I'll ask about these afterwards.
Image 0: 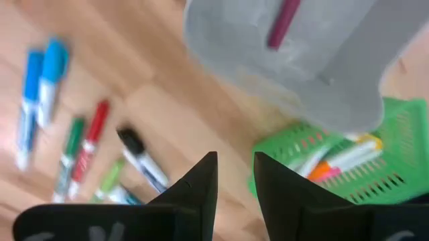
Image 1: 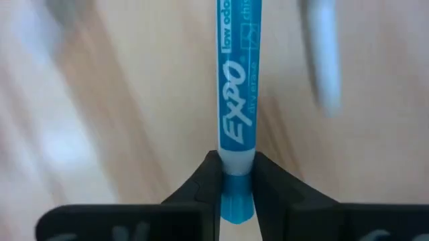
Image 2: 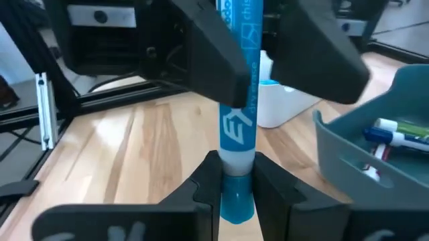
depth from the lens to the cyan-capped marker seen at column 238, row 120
3.3 inches.

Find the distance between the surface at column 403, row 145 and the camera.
9.7 inches.

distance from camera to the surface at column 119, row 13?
3.8 inches.

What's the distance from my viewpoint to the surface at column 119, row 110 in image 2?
18.7 inches.

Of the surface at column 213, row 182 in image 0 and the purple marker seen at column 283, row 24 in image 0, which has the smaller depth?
The surface at column 213, row 182 in image 0.

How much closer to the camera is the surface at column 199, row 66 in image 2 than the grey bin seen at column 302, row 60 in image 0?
4.4 inches.

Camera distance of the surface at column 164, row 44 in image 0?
7.3 inches.

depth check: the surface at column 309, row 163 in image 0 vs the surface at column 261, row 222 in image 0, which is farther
The surface at column 261, row 222 in image 0.

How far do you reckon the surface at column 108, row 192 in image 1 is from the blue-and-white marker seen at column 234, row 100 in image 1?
4.0 inches.

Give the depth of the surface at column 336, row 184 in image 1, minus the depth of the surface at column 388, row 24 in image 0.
-1.8 inches.

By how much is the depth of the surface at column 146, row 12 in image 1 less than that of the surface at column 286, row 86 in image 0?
3.7 inches.

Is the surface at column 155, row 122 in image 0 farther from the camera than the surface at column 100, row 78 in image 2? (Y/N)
N.

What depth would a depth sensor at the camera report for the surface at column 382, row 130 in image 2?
9.9 inches.

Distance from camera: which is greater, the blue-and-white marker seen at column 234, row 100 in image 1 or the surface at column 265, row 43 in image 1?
The surface at column 265, row 43 in image 1.

